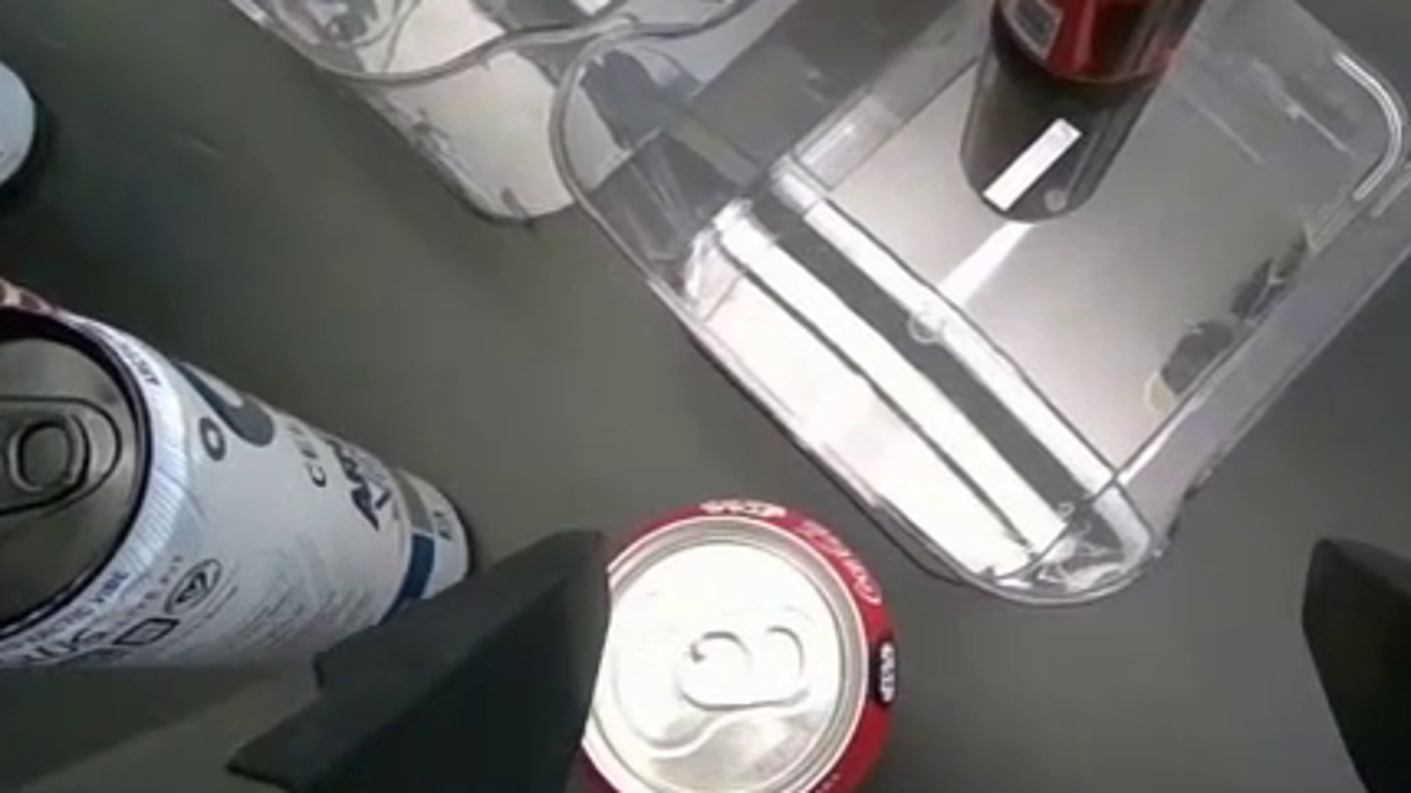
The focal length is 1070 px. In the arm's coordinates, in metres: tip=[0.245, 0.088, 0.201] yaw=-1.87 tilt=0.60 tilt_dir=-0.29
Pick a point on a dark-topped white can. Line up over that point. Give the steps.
Dark-topped white can: at (47, 524)
Spot straight below the gripper: (898, 611)
Error right in the image ≈ -0.136 m
Error up in the image ≈ 0.008 m
Image right, in the arm's axes = (cos(yaw), sin(yaw)) = (cos(-1.87), sin(-1.87)) = (-0.295, -0.956)
Image up, in the arm's axes = (-sin(yaw), cos(yaw)) = (0.956, -0.295)
Move = error right × image right + error up × image up = -0.136 × (-0.295, -0.956) + 0.008 × (0.956, -0.295) = (0.048, 0.128) m
Goal = tip + move = (0.245, 0.088) + (0.048, 0.128) = (0.293, 0.216) m
Length of the move = √(0.048² + 0.128²) = 0.137 m
Lined up before the move (within 0.02 m)? 0.137 ≥ 0.02, so no
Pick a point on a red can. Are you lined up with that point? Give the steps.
Red can: at (735, 679)
Spot straight below the gripper: (898, 611)
Error right in the image ≈ -0.033 m
Error up in the image ≈ -0.014 m
Image right, in the arm's axes = (cos(yaw), sin(yaw)) = (cos(-1.87), sin(-1.87)) = (-0.295, -0.956)
Image up, in the arm's axes = (-sin(yaw), cos(yaw)) = (0.956, -0.295)
Move = error right × image right + error up × image up = -0.033 × (-0.295, -0.956) + (-0.014) × (0.956, -0.295) = (-0.004, 0.036) m
Goal = tip + move = (0.245, 0.088) + (-0.004, 0.036) = (0.241, 0.124) m
Length of the move = √((-0.004)² + 0.036²) = 0.036 m
Lined up (within 0.02 m)? 0.036 ≥ 0.02, so no
